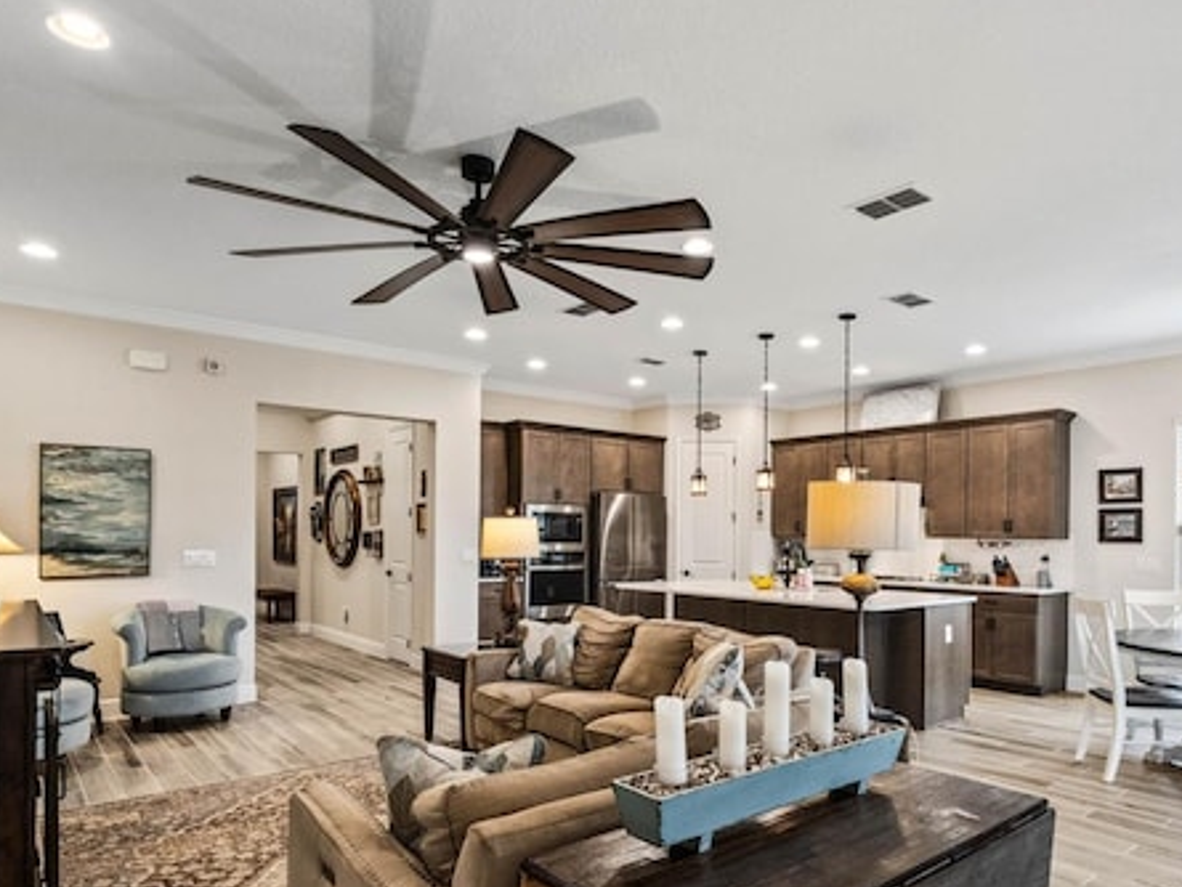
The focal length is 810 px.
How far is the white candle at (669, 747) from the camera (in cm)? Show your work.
Opposite edges: (671, 695), (670, 787)
Actual size: about 17.8 cm
Apparent size = sqrt((671 - 670)^2 + (787 - 695)^2) = 92 px
Depth = focal length * actual size / apparent size = 810 * 17.8 / 92 = 156.7 cm
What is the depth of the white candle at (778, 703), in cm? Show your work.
Opposite edges: (776, 660), (776, 760)
Actual size: about 21.9 cm
Apparent size = 760 - 660 = 100 px
Depth = focal length * actual size / apparent size = 810 * 21.9 / 100 = 177.4 cm
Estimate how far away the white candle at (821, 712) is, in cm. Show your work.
Opposite edges: (821, 676), (821, 748)
Actual size: about 16.9 cm
Apparent size = 748 - 676 = 72 px
Depth = focal length * actual size / apparent size = 810 * 16.9 / 72 = 190.1 cm
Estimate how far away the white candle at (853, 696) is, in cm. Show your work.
Opposite edges: (856, 657), (855, 736)
Actual size: about 19.4 cm
Apparent size = sqrt((856 - 855)^2 + (736 - 657)^2) = 79 px
Depth = focal length * actual size / apparent size = 810 * 19.4 / 79 = 198.9 cm
